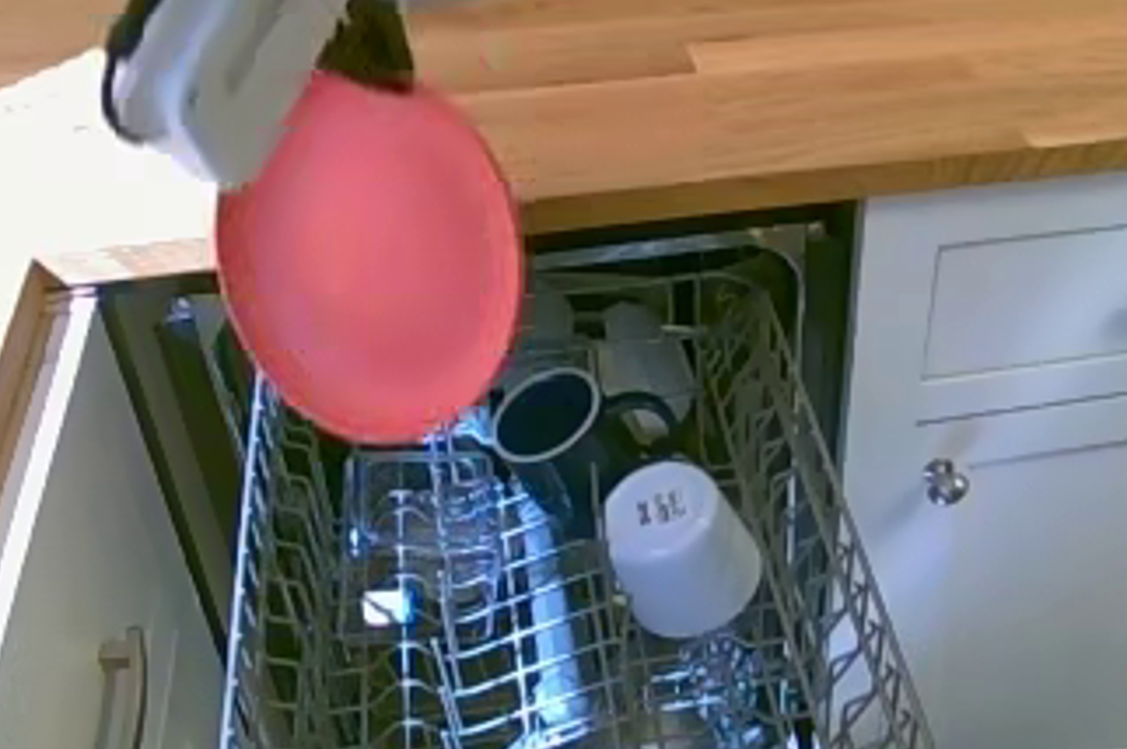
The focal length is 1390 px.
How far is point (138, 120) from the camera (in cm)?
52.8
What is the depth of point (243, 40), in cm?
55.0
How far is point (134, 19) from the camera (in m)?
0.51
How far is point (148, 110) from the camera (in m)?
0.53
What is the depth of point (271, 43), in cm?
56.4
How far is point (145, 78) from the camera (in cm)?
52.2
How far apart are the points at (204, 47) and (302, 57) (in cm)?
6.6
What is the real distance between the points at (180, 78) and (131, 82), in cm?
1.7
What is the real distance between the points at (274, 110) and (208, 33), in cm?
6.1
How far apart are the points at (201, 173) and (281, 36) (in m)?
0.07
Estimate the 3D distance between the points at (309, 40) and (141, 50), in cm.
8.6
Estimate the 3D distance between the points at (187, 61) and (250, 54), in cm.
3.9
